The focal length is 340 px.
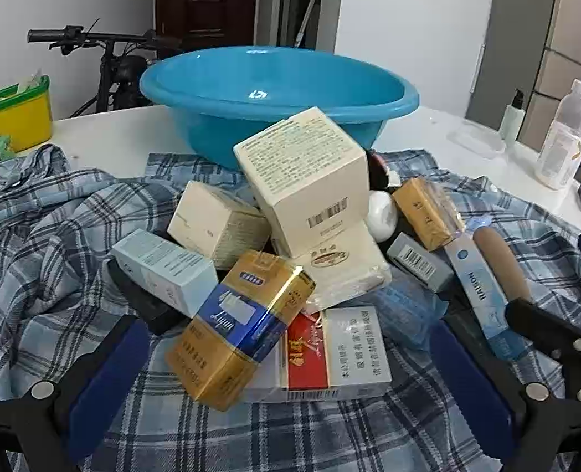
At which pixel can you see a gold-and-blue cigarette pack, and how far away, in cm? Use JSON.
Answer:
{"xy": [241, 328], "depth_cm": 16.3}

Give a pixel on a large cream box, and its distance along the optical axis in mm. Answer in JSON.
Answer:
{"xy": [306, 177], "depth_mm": 175}

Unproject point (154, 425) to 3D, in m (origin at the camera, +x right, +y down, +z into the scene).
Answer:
(-0.079, 0.111, 0.165)

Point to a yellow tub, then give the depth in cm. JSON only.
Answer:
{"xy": [13, 118], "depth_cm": 34.8}

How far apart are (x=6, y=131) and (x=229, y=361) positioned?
1.584 ft

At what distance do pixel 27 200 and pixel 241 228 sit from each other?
0.221 metres

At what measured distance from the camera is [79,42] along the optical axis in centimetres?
63.0

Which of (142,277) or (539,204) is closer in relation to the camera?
(142,277)

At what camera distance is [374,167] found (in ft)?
0.885

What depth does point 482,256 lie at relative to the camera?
0.718 feet

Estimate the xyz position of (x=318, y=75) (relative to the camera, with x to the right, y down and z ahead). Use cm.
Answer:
(4.6, -26.2, 51.1)

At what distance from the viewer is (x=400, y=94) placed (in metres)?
0.393

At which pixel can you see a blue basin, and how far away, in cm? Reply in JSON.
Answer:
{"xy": [279, 95], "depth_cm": 52.6}

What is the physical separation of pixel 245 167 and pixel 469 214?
27.7 centimetres

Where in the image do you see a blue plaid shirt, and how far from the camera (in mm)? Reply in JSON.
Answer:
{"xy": [267, 470], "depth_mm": 154}

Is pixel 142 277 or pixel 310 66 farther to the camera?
pixel 310 66

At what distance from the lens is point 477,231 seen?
236 mm

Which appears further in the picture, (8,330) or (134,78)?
(134,78)

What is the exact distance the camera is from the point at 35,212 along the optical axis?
24.4 centimetres

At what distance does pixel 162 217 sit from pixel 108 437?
0.200 metres

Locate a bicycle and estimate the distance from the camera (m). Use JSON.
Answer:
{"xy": [106, 50], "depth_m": 0.734}

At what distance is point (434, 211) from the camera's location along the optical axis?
0.229m

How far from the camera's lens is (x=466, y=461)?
15.5 cm
